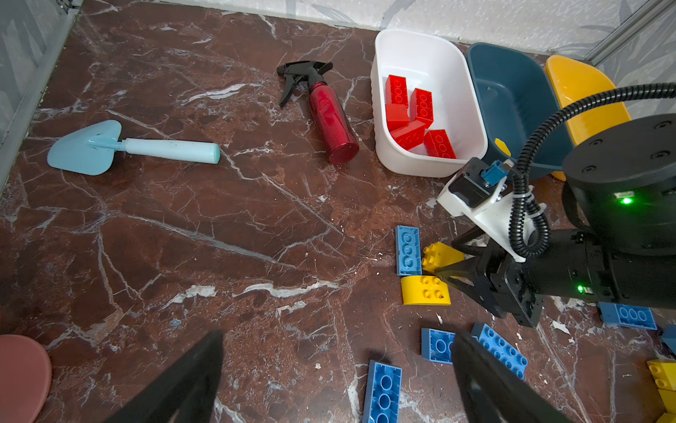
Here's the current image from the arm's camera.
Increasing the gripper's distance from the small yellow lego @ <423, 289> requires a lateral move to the left.
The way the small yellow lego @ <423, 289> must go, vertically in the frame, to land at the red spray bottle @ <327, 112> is up.
